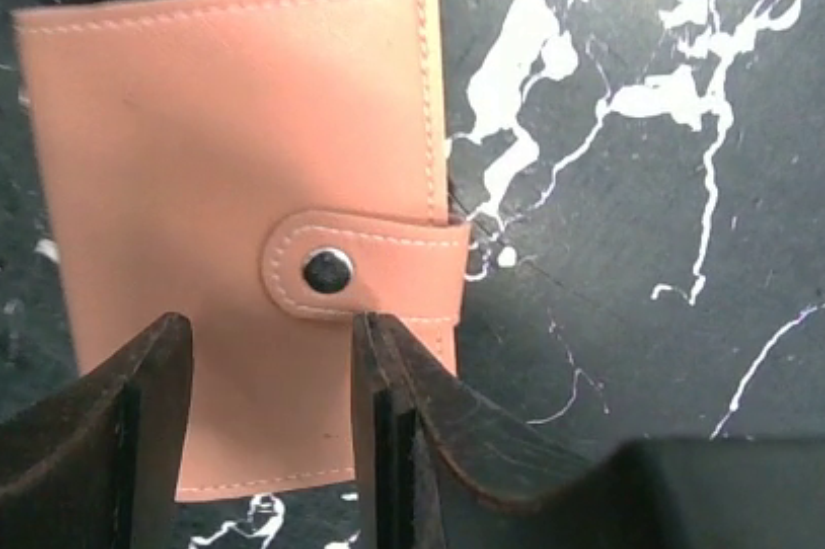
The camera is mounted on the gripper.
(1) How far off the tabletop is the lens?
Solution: about 15.8 centimeters
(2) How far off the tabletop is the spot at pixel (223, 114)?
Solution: about 1.9 centimeters
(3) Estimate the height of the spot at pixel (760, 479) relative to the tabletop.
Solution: about 13.1 centimeters
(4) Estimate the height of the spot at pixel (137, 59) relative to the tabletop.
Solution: about 1.9 centimeters
